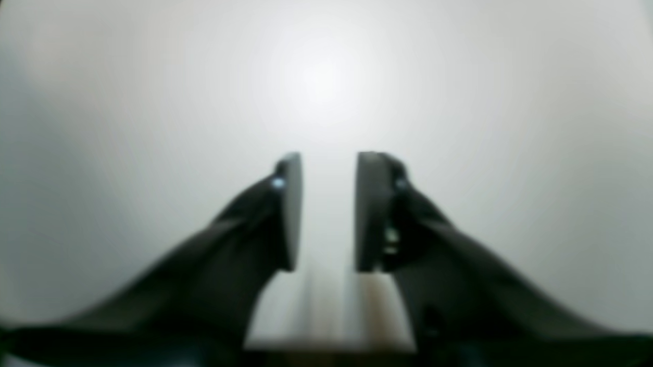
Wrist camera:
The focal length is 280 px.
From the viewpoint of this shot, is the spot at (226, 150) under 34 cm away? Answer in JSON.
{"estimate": true}
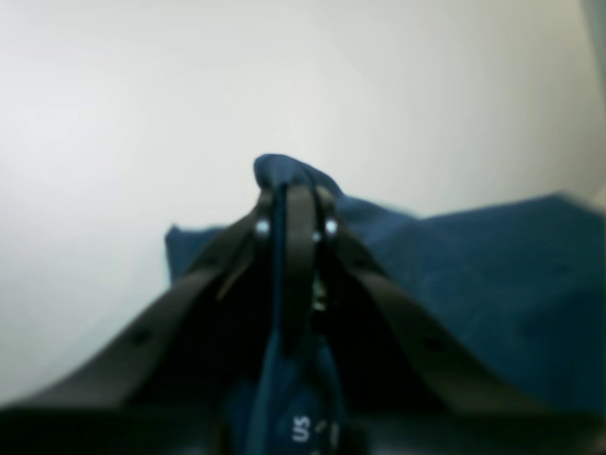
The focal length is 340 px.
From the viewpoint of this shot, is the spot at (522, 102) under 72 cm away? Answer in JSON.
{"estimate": true}
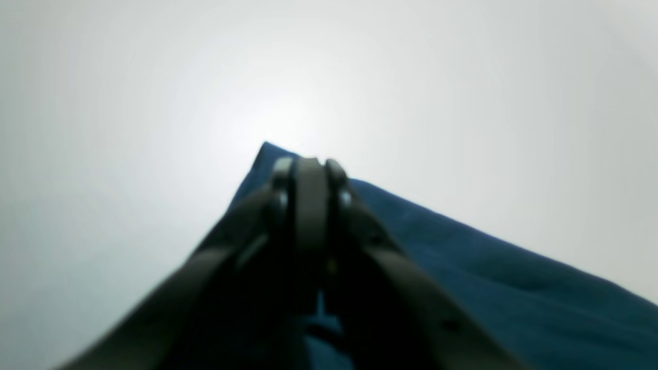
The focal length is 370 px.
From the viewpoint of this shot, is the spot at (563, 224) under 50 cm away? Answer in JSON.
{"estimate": true}
